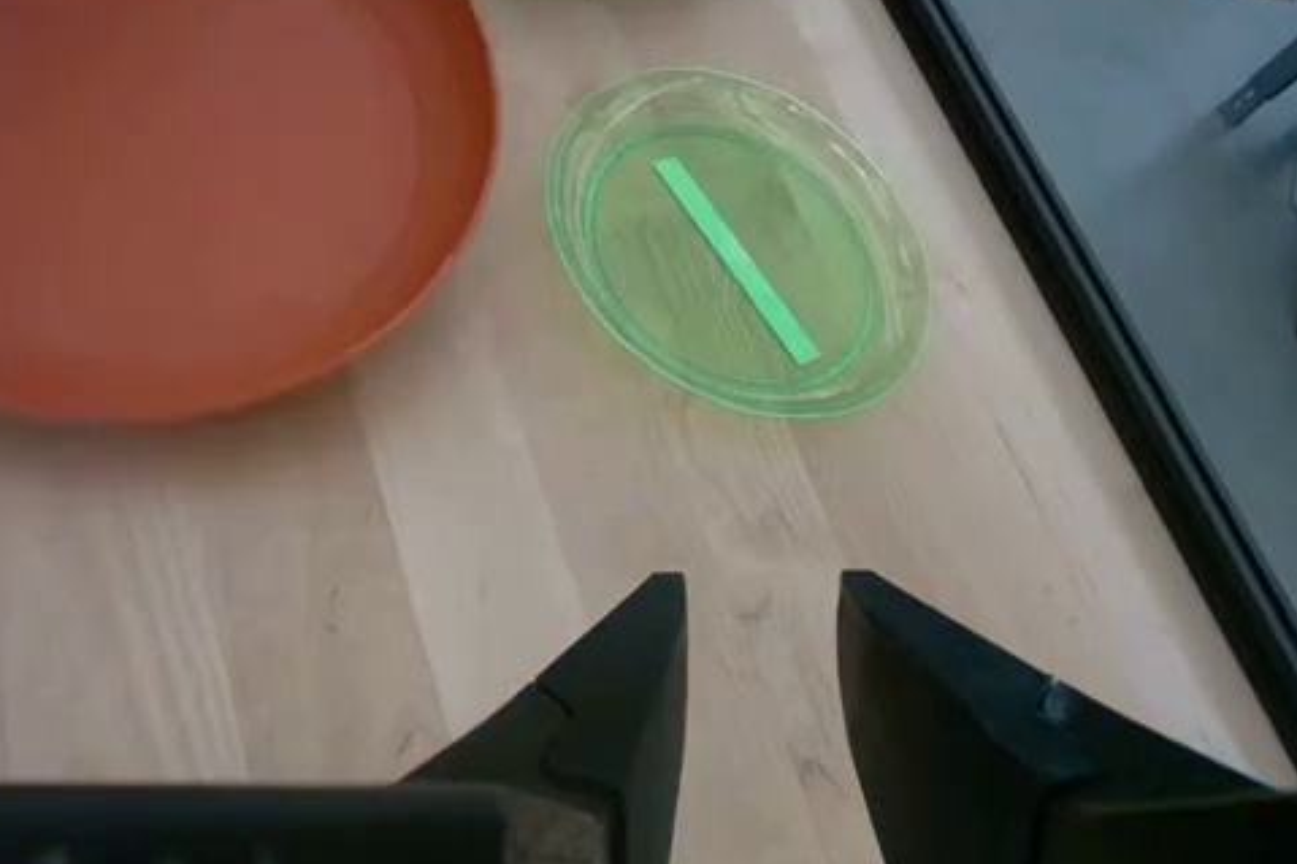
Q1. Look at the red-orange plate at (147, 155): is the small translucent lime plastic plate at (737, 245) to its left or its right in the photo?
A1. right

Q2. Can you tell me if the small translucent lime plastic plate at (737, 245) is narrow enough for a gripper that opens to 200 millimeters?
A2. yes

